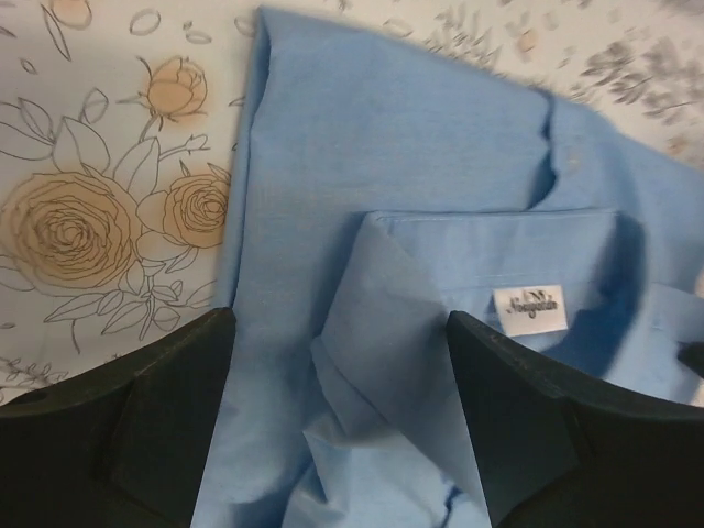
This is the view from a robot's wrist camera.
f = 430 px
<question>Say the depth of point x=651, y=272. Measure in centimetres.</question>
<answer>The depth is 19.2 cm.</answer>
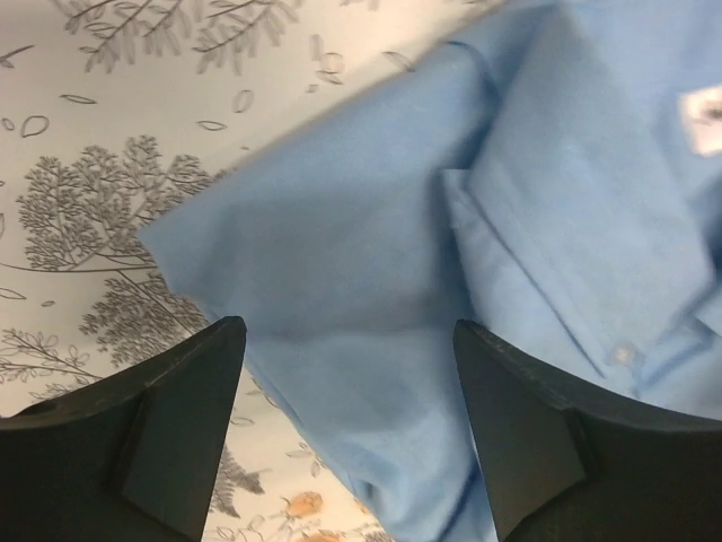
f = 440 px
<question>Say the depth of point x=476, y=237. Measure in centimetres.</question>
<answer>The depth is 13.1 cm.</answer>
